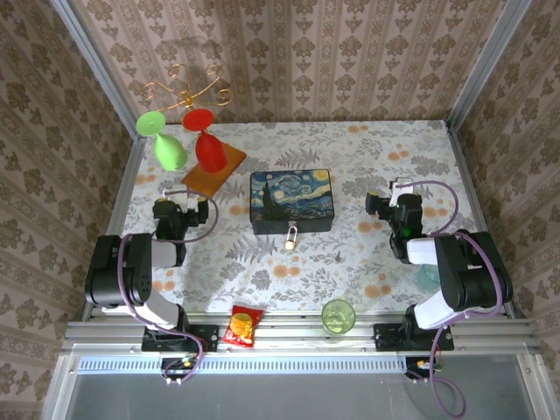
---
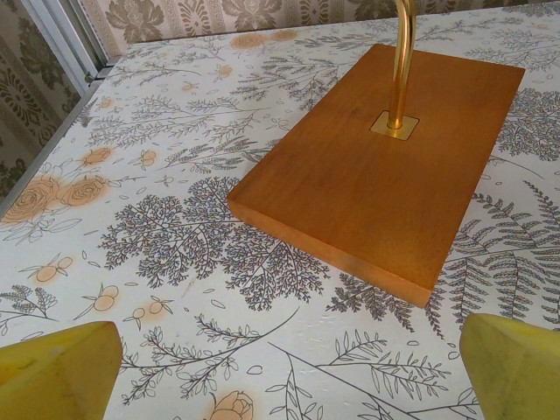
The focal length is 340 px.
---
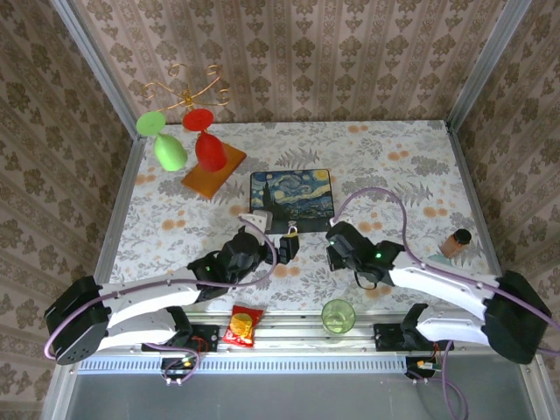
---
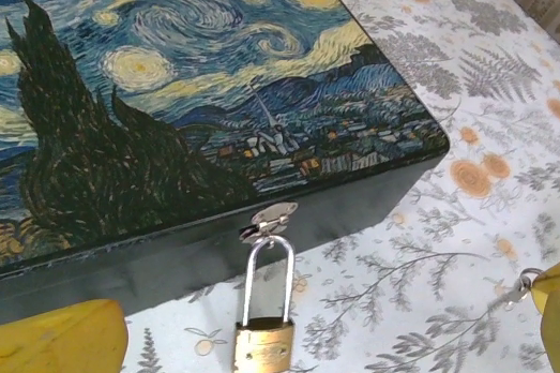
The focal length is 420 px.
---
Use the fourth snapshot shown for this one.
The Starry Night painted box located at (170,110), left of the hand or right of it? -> Left.
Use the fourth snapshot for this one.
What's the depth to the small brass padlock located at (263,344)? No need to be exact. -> About 0.21 m.
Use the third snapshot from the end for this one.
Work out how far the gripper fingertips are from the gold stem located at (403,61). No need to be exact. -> About 0.17 m.
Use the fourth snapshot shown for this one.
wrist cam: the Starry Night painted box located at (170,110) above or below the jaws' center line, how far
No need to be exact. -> Up by 0.01 m.
